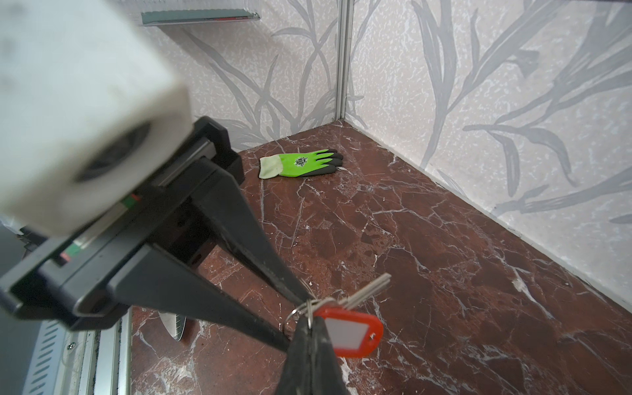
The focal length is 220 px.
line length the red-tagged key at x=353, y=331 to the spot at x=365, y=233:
15.0 inches
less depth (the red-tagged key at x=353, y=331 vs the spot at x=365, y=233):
the red-tagged key at x=353, y=331
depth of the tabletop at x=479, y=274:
15.9 inches
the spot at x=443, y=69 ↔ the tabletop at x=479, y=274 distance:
16.7 inches
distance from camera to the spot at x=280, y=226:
19.7 inches
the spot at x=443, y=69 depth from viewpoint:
20.3 inches
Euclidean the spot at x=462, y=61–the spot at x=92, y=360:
33.2 inches
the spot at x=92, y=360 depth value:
13.2 inches
